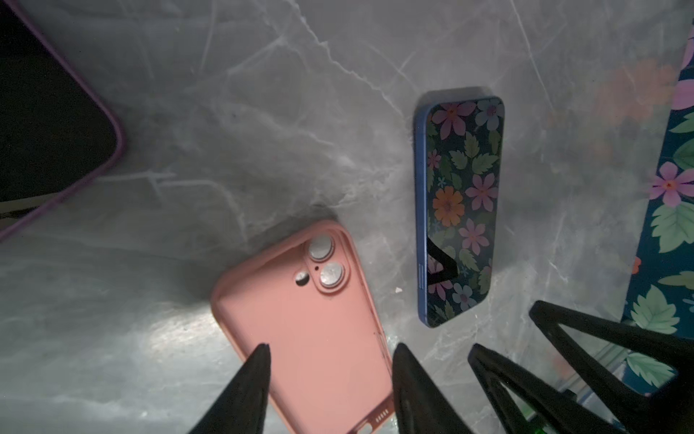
In photo terms, if a rope tied to the pink case at (59, 198) is pulled rightwards, does the pink case at (59, 198) move away from the centre or toward the centre?
Answer:
toward the centre
After a vertical flip of this frame, where would the pink case at (59, 198) appear: right or left?
Answer:
left
Would shifting the gripper slightly rightward, as seen by the camera, bring it nearer to the phone at (459, 130)?
Answer:
yes
